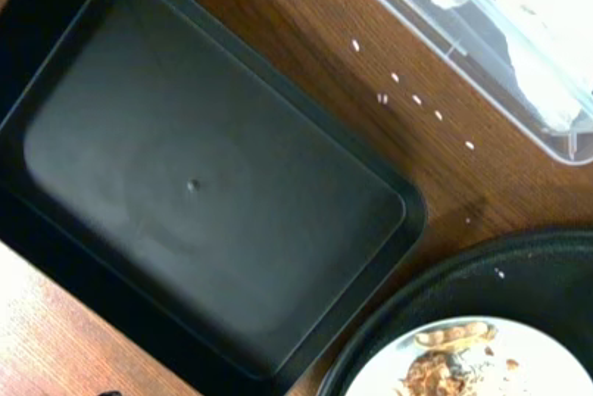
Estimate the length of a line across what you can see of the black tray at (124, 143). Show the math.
True span: about 19.4 cm
Edges: (77, 296), (260, 57)
Apparent span = sqrt((260 - 77)^2 + (296 - 57)^2) = 301 px
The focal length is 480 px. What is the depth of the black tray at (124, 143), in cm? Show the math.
Depth = focal length * true span / apparent span = 480 * 19.4 / 301 = 30.9 cm
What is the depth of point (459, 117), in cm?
31.9
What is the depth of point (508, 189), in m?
0.326
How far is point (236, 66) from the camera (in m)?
0.315
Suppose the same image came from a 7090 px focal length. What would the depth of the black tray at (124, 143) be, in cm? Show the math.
Depth = focal length * true span / apparent span = 7090 * 19.4 / 301 = 457.0 cm
